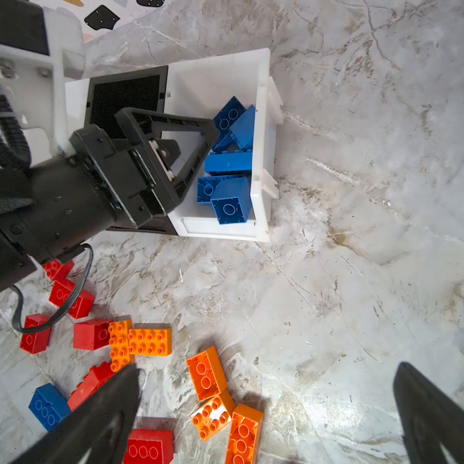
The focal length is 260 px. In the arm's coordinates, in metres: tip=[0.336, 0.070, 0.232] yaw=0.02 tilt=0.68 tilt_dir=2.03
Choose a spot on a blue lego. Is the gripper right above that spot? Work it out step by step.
Blue lego: at (230, 198)
Spot straight below the gripper: (326, 303)
Gap right in the picture ≈ -0.084 m
Gap up in the picture ≈ 0.102 m
Picture right, in the arm's axes = (cos(yaw), sin(yaw)) = (cos(0.02), sin(0.02)) = (1.000, 0.020)
Picture up, in the arm's axes = (-sin(yaw), cos(yaw)) = (-0.020, 1.000)
Move = gap right × picture right + gap up × picture up = -0.084 × (1.000, 0.020) + 0.102 × (-0.020, 1.000) = (-0.086, 0.100) m
Goal = tip + move = (0.336, 0.070) + (-0.086, 0.100) = (0.250, 0.170) m
Distance to move = √((-0.086)² + 0.100²) = 0.132 m
Lined up (within 0.02 m)? 0.132 ≥ 0.02, so no
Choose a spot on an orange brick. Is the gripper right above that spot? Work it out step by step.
Orange brick: at (212, 416)
Spot straight below the gripper: (326, 303)
Gap right in the picture ≈ -0.136 m
Gap up in the picture ≈ -0.125 m
Picture right, in the arm's axes = (cos(yaw), sin(yaw)) = (cos(0.02), sin(0.02)) = (1.000, 0.020)
Picture up, in the arm's axes = (-sin(yaw), cos(yaw)) = (-0.020, 1.000)
Move = gap right × picture right + gap up × picture up = -0.136 × (1.000, 0.020) + (-0.125) × (-0.020, 1.000) = (-0.134, -0.128) m
Goal = tip + move = (0.336, 0.070) + (-0.134, -0.128) = (0.202, -0.058) m
Distance to move = √((-0.134)² + (-0.128)²) = 0.185 m
Lined up (within 0.02 m)? 0.185 ≥ 0.02, so no
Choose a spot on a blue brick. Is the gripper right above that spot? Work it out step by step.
Blue brick: at (243, 128)
Spot straight below the gripper: (326, 303)
Gap right in the picture ≈ -0.086 m
Gap up in the picture ≈ 0.192 m
Picture right, in the arm's axes = (cos(yaw), sin(yaw)) = (cos(0.02), sin(0.02)) = (1.000, 0.020)
Picture up, in the arm's axes = (-sin(yaw), cos(yaw)) = (-0.020, 1.000)
Move = gap right × picture right + gap up × picture up = -0.086 × (1.000, 0.020) + 0.192 × (-0.020, 1.000) = (-0.090, 0.190) m
Goal = tip + move = (0.336, 0.070) + (-0.090, 0.190) = (0.246, 0.260) m
Distance to move = √((-0.090)² + 0.190²) = 0.210 m
Lined up (within 0.02 m)? 0.210 ≥ 0.02, so no
